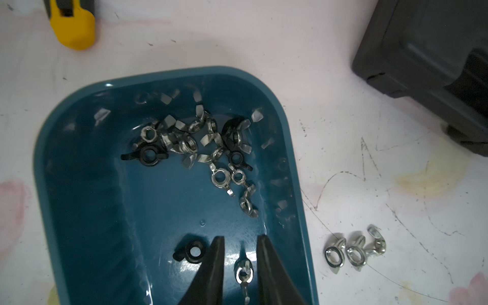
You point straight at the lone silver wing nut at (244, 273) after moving 0.3cm to the right and 11.0cm down.
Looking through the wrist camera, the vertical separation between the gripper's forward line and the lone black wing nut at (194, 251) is 7.8cm down.
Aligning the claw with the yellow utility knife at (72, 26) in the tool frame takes 14.4cm to the left and 11.0cm up.
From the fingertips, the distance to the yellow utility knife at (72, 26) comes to 21.3cm.
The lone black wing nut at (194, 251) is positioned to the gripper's left.
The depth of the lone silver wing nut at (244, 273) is 18.7cm.
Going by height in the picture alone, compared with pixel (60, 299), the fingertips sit higher.
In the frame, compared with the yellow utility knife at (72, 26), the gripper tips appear lower.
